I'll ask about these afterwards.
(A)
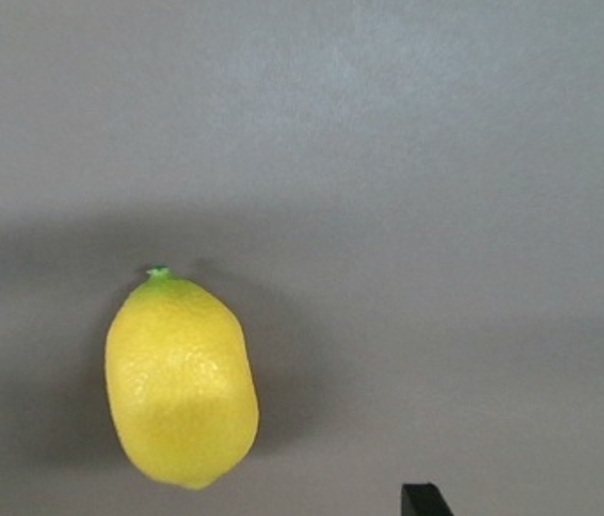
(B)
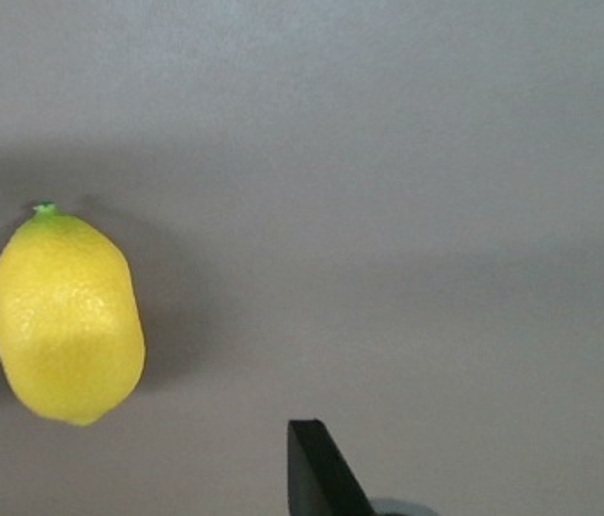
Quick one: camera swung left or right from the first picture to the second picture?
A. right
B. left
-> A. right
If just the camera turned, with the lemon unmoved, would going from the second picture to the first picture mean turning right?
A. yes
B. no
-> B. no
